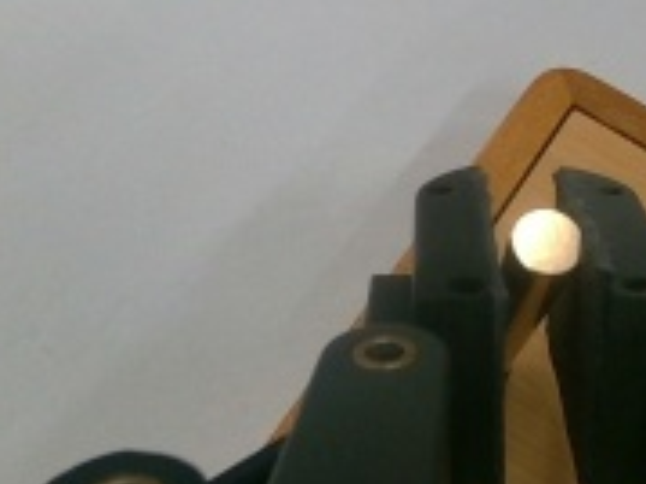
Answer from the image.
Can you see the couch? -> No.
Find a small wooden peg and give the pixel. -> (543,243)
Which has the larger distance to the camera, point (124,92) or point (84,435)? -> Point (124,92).
